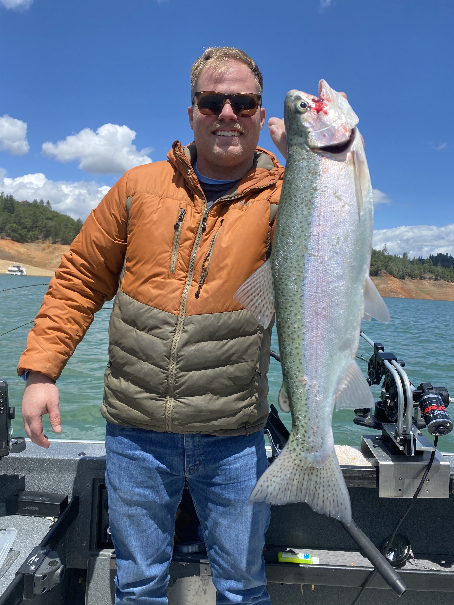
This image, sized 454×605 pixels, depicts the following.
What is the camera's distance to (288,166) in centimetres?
173

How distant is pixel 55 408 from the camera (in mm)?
2018

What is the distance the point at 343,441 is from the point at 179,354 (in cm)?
587

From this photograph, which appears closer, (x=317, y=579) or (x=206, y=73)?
(x=206, y=73)

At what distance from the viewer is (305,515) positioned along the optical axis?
9.53 feet

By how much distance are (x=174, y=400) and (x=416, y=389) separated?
1.66 m

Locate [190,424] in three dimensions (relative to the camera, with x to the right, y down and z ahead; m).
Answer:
(-0.17, 0.57, 1.92)

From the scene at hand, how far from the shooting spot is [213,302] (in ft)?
6.38

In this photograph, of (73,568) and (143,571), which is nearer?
(143,571)

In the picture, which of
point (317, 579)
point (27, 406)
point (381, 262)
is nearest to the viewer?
point (27, 406)

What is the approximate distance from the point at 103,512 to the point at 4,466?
32.4 inches

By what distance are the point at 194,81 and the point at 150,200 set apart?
0.72 metres

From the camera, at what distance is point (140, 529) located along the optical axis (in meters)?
2.03

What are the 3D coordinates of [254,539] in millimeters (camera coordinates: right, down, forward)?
(135, 1168, 2027)

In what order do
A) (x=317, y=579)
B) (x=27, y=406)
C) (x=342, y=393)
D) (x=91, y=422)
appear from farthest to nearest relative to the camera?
(x=91, y=422), (x=317, y=579), (x=27, y=406), (x=342, y=393)

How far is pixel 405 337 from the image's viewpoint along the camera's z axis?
61.2 ft

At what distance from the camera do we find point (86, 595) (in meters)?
2.76

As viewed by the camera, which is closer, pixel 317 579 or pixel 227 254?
pixel 227 254

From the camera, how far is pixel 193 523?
2.79 metres

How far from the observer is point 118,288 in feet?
7.55

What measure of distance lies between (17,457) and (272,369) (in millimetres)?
9374

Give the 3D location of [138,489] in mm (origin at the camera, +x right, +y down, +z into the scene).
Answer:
(-431, 913, 2008)

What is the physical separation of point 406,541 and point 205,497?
1.69 metres
